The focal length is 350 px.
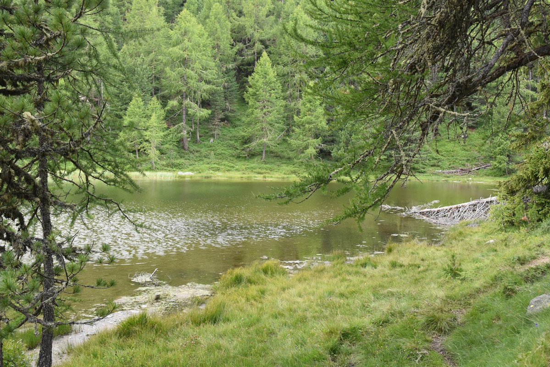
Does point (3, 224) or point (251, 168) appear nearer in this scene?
point (3, 224)

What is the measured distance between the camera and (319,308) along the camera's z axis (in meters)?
7.03

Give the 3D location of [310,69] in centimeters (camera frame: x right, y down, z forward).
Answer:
(44, -142, 432)

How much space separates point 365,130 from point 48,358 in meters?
5.22

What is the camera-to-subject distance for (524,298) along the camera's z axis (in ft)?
14.9

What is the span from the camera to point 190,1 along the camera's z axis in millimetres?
72750

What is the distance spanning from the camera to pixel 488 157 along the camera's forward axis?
162ft

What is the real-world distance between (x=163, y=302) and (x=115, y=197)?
18.5 meters

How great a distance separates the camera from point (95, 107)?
461cm

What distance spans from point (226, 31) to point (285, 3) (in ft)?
55.3

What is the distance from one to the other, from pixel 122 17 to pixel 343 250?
77.4 metres

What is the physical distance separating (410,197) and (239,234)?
739 inches

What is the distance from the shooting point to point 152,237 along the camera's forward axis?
1617 cm

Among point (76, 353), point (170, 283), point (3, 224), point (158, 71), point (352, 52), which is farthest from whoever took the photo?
point (158, 71)

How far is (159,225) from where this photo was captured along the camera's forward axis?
18562 millimetres

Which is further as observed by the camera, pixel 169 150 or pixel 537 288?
pixel 169 150

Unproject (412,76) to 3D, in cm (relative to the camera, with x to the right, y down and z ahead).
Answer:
(135, -105, 339)

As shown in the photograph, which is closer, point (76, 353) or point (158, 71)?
point (76, 353)

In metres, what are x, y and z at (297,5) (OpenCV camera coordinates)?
(4.39, -35.45, 69.06)

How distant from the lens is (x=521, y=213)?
797 centimetres

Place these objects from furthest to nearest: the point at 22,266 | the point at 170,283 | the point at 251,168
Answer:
1. the point at 251,168
2. the point at 170,283
3. the point at 22,266

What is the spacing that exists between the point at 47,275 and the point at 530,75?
41.4ft

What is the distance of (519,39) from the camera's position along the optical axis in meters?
3.60
